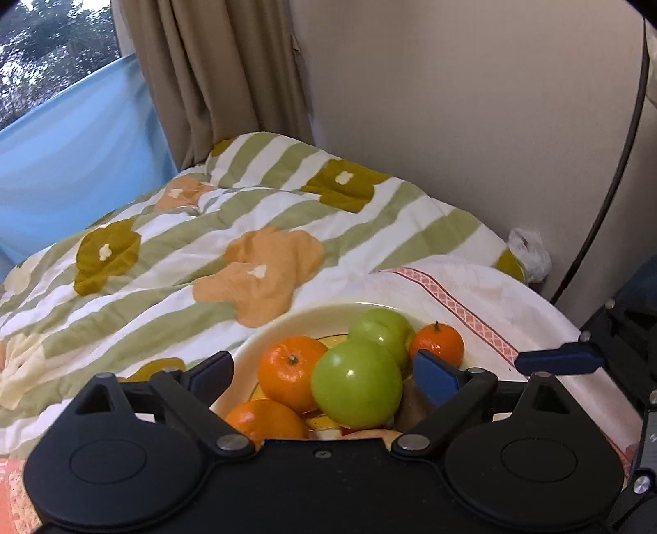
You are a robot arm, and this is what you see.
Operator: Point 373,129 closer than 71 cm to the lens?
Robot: no
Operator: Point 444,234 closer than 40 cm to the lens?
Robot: no
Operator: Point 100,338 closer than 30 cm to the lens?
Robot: no
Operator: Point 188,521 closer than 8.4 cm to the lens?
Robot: yes
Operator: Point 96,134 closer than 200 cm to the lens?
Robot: yes
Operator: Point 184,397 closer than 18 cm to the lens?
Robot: yes
